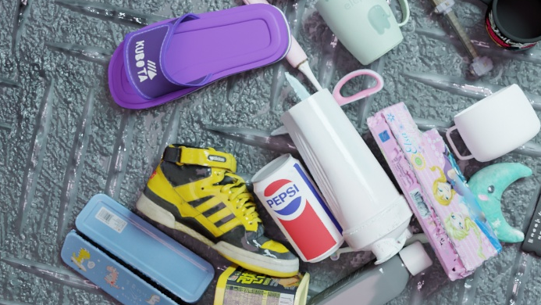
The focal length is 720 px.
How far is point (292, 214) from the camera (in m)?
0.895
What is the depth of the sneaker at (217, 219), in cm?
94.5
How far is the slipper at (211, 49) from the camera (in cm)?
94.0
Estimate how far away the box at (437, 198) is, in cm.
90.4
